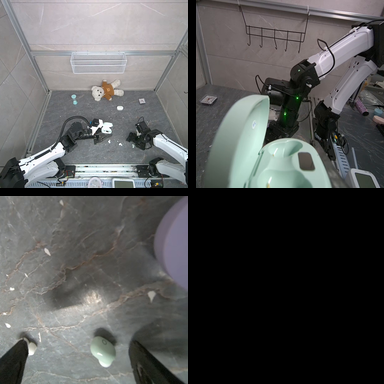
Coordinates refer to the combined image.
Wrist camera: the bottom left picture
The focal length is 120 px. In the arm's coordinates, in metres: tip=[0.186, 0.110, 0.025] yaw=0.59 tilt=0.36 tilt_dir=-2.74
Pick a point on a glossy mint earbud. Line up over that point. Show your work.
Glossy mint earbud: at (103, 351)
Where the gripper would land: (84, 329)
Gap right in the image ≈ 0.020 m
Gap up in the image ≈ -0.005 m
Image right, in the arm's axes = (cos(yaw), sin(yaw)) = (cos(0.59), sin(0.59)) = (0.831, 0.556)
Image up, in the arm's axes = (-sin(yaw), cos(yaw)) = (-0.556, 0.831)
Move = gap right * image right + gap up * image up = 0.020 * (0.831, 0.556) + (-0.005) * (-0.556, 0.831) = (0.019, 0.007) m
Goal = tip + move = (0.186, 0.110) + (0.019, 0.007) = (0.205, 0.117) m
Distance to move = sqrt(0.019^2 + 0.007^2) = 0.02025 m
Lined up before moving (within 0.02 m)? 0.02025 >= 0.02, so no
